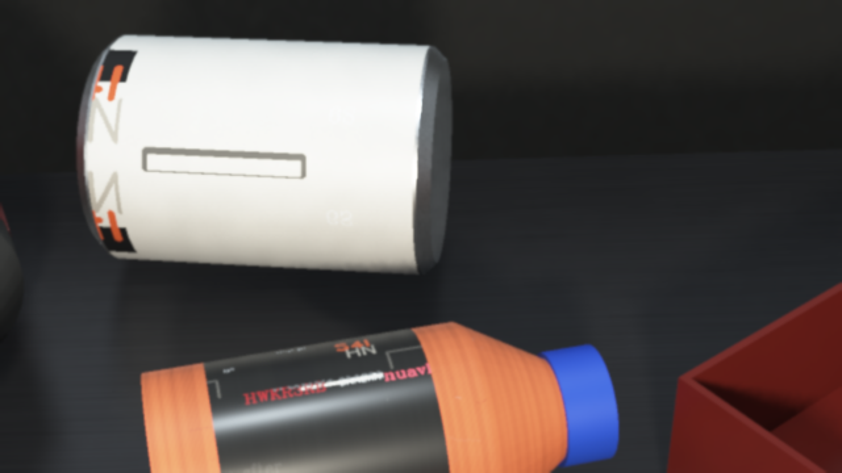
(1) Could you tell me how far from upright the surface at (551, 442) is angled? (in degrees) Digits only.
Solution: 12
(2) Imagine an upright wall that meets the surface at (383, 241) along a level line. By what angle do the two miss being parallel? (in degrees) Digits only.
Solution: 12
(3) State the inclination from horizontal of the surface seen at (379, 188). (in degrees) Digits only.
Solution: 74
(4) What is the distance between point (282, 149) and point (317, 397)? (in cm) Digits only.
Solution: 11
